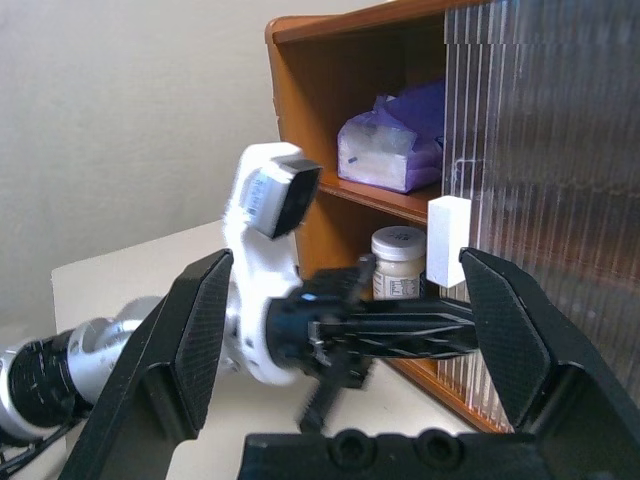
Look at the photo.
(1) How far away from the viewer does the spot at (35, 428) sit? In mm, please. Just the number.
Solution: 252
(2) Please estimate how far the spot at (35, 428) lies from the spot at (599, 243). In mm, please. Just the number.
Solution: 349
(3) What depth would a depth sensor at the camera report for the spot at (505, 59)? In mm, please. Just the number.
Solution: 201
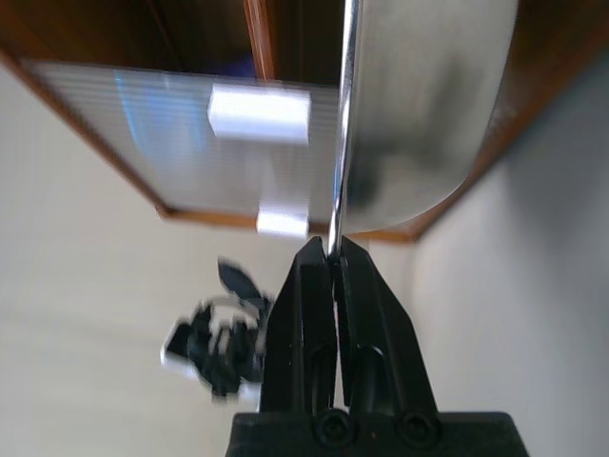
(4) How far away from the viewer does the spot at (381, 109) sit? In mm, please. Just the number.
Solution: 101
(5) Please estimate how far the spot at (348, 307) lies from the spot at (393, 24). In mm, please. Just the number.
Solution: 68
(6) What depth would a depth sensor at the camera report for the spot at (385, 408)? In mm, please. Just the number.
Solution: 67
